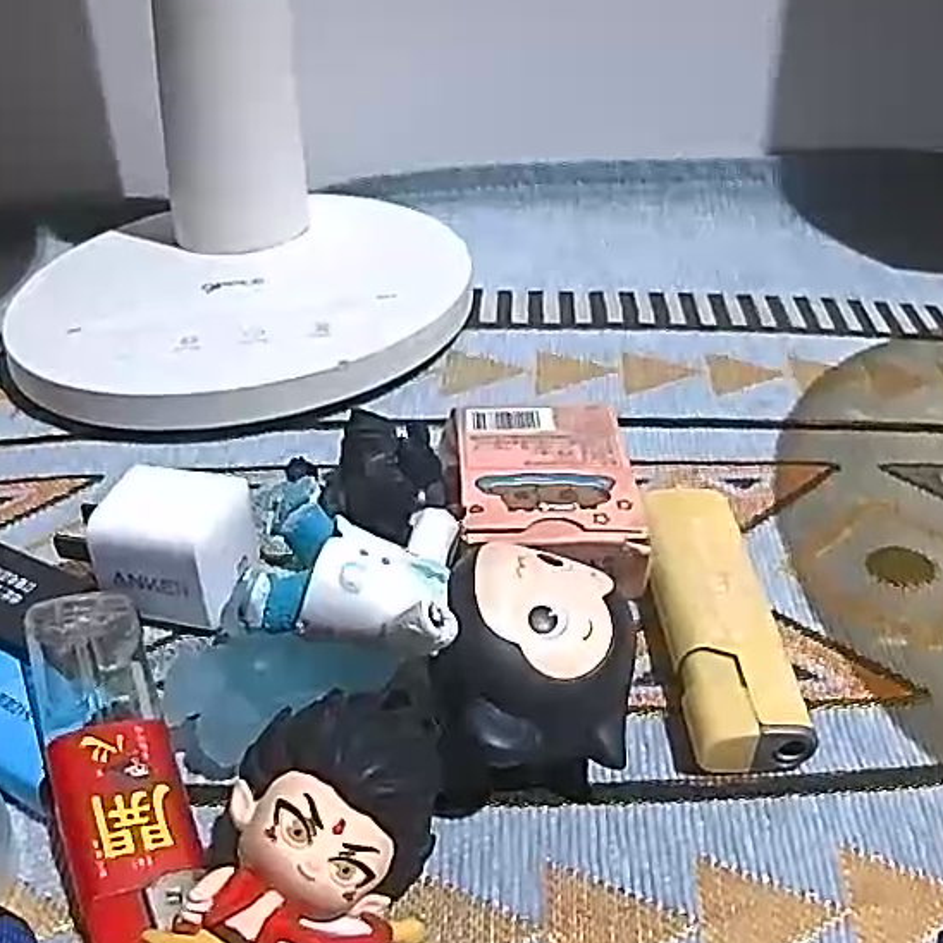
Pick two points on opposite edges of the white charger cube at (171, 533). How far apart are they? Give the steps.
Real size ≈ 3.3 cm
Endpoints: (162, 621), (179, 469)
Size in pixels = √((179 - 162)² + (621 - 469)²) = 153 px
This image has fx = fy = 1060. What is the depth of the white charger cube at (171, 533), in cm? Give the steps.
Depth = focal length · real size / size in pixels = 1060 · 3.3 / 153 = 22.9 cm
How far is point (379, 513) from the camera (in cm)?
23.5
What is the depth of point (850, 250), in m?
0.389
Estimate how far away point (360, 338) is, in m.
0.295
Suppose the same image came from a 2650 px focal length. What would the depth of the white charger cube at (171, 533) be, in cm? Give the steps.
Depth = focal length · real size / size in pixels = 2650 · 3.3 / 153 = 57.2 cm
